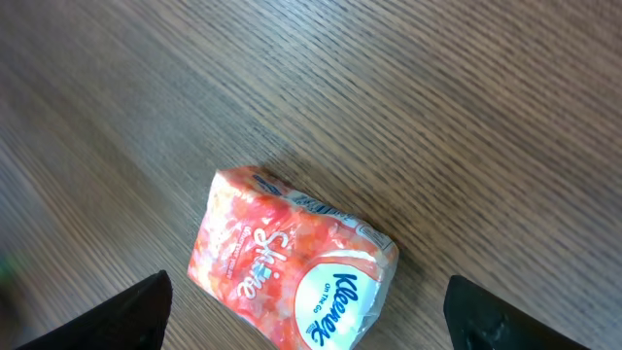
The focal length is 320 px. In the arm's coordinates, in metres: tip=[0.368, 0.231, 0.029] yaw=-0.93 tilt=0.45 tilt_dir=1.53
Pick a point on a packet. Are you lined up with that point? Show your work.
Packet: pixel (294, 262)
Spot straight below the gripper: (324, 267)
Error right in the image ≈ -0.011 m
Error up in the image ≈ 0.000 m
Image right, in the arm's axes = (cos(yaw), sin(yaw)) = (cos(-0.93), sin(-0.93)) = (0.598, -0.802)
Image up, in the arm's axes = (-sin(yaw), cos(yaw)) = (0.802, 0.598)
Move = error right × image right + error up × image up = -0.011 × (0.598, -0.802) + 0.000 × (0.802, 0.598) = (-0.007, 0.009) m
New position = tip + move = (0.368, 0.231) + (-0.007, 0.009) = (0.361, 0.240) m
Distance to move = √((-0.007)² + 0.009²) = 0.011 m
Lined up (within 0.02 m)? 0.011 < 0.02, so yes
